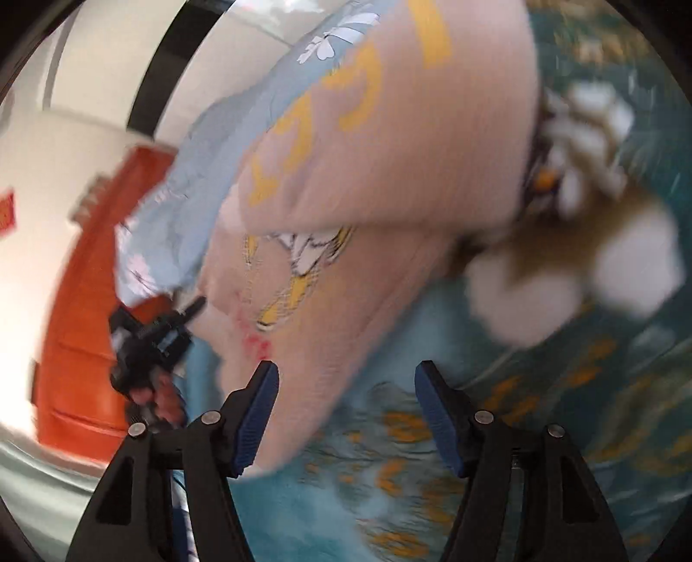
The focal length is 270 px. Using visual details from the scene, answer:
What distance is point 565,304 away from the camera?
7.7cm

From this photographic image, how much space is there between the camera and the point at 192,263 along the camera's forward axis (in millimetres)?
643

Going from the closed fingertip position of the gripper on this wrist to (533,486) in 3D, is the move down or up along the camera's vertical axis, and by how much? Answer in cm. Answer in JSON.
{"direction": "down", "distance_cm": 1.9}

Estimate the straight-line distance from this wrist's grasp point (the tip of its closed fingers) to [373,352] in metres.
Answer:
0.02

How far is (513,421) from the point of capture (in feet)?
0.26

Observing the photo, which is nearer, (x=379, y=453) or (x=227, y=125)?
(x=379, y=453)

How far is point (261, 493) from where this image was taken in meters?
0.19

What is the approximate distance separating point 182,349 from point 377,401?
0.28 metres

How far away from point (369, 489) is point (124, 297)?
97.4 centimetres

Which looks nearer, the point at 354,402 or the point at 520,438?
the point at 520,438

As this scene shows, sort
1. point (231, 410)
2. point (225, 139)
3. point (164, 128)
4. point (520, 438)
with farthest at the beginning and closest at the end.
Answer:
1. point (164, 128)
2. point (225, 139)
3. point (231, 410)
4. point (520, 438)

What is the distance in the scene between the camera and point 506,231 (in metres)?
0.10

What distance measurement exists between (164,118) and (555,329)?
6.578 ft

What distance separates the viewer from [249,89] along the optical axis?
3.217 ft

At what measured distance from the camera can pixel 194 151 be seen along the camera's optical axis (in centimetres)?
82.1

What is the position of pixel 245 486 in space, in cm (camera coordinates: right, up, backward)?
(-10.6, -20.0, -21.6)

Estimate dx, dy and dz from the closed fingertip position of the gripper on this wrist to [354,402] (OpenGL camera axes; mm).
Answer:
(4, -22, -12)

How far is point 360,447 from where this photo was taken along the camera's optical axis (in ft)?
0.43

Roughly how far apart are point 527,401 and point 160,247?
921mm

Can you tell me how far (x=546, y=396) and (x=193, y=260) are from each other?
2.466 ft

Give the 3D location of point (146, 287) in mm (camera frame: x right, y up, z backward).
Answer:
(-642, 33, -691)

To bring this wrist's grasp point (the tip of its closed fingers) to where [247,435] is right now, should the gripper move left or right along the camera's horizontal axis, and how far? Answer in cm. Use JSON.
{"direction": "left", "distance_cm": 3.4}

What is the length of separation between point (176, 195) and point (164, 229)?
0.15m

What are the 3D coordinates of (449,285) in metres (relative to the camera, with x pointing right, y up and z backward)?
(0.048, 0.005, -0.118)

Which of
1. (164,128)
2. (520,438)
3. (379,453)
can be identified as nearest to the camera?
(520,438)

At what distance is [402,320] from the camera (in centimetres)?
13.3

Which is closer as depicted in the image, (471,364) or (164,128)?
(471,364)
